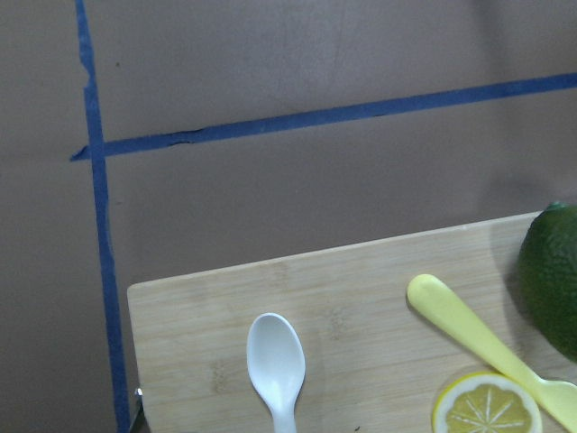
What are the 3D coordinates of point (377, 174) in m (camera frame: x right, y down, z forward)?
(0.057, -0.026, 0.271)

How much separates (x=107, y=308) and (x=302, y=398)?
13.8 cm

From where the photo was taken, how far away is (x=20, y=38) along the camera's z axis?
11.36 inches

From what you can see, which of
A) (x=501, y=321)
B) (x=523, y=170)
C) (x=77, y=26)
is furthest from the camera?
(x=77, y=26)

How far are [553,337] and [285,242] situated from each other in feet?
0.513

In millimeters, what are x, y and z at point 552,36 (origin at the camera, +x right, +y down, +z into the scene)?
(173, -118, 274)

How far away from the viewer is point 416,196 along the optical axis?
269mm

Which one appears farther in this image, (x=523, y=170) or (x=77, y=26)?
(x=77, y=26)

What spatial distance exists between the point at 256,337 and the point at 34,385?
0.155 m

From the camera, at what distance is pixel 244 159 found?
0.905 feet

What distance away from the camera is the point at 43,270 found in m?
0.276

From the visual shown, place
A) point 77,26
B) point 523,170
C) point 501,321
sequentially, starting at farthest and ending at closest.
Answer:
point 77,26, point 523,170, point 501,321

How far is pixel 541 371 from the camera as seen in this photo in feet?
0.796

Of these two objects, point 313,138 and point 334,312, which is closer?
point 334,312

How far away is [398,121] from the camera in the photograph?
273mm

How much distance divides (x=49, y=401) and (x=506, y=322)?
0.291m

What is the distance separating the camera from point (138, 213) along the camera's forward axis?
0.276 m

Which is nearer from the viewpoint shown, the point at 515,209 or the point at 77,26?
the point at 515,209

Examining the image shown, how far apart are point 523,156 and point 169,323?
247mm

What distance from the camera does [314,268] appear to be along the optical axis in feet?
0.837

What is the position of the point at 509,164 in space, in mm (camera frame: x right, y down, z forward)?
(142, -33, 268)

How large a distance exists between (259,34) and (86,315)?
0.219m

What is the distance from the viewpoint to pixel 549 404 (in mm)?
239
